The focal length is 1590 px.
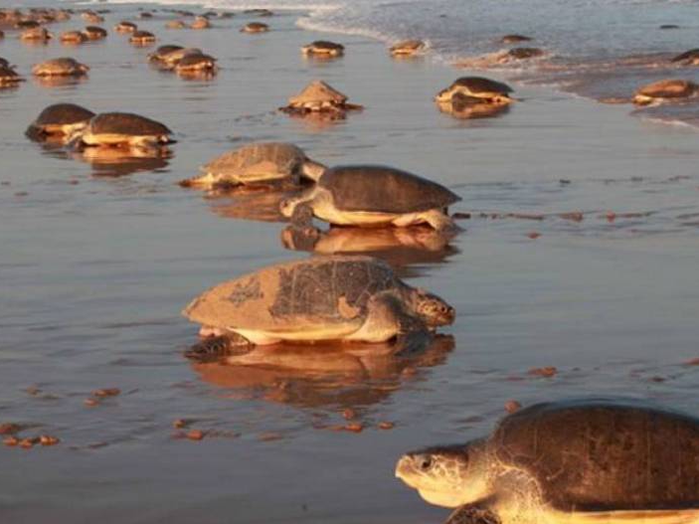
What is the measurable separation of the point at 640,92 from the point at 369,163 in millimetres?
6104

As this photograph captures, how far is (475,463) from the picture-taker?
210 inches

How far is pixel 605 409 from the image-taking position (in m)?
5.32

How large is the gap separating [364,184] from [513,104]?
388 inches

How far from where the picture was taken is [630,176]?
14.1 meters

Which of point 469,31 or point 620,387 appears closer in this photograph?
point 620,387

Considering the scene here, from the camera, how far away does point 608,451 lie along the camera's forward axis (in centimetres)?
518

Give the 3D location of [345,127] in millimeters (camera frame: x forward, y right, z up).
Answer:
(19220, -48, 1619)

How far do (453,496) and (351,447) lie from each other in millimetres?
1244

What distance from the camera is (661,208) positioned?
1234 centimetres

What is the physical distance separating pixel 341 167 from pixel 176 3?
6146 cm

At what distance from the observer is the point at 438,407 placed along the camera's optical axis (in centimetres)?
718

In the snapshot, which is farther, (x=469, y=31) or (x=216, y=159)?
(x=469, y=31)

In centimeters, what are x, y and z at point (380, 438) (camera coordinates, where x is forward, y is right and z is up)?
(669, 13, -74)

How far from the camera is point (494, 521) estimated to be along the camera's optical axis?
522cm

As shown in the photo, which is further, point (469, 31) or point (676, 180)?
point (469, 31)

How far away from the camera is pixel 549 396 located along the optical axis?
724cm

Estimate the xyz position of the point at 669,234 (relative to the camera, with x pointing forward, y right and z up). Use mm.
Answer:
(11290, 2273, 198)

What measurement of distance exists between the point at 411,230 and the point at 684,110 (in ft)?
26.7

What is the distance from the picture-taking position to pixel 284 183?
48.1 ft

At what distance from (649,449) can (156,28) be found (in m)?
44.7

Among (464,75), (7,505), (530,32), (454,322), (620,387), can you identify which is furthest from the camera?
(530,32)

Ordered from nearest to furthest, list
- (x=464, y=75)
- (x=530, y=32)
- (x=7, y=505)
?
(x=7, y=505) → (x=464, y=75) → (x=530, y=32)
